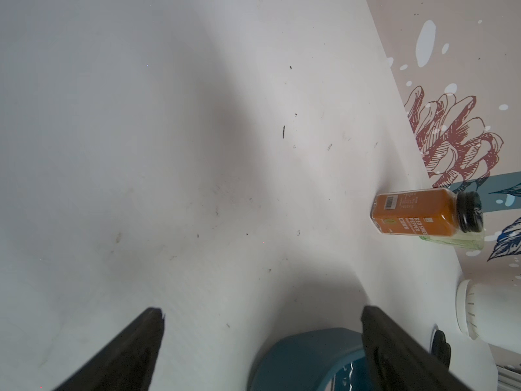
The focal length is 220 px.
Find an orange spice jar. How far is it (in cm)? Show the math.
Pixel: (435, 212)
Opposite edges: (426, 189), (426, 235)
Apparent size = 235 - 189 = 46 px
True size ≈ 5.3 cm
Distance = focal length × true size / apparent size = 220 × 5.3 / 46 = 25.3 cm
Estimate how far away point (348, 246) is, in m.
0.272
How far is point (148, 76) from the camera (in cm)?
15.4
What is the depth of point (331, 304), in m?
0.243
